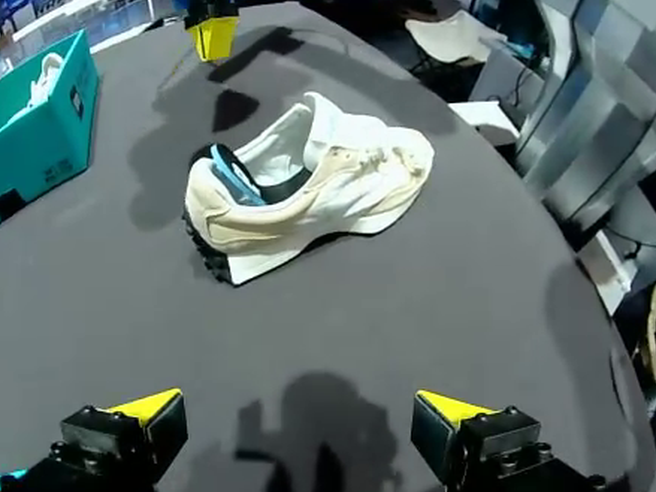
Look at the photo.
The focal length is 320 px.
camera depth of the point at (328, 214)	27.9 centimeters
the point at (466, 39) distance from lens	157.7 centimeters
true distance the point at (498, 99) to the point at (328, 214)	114.2 centimeters
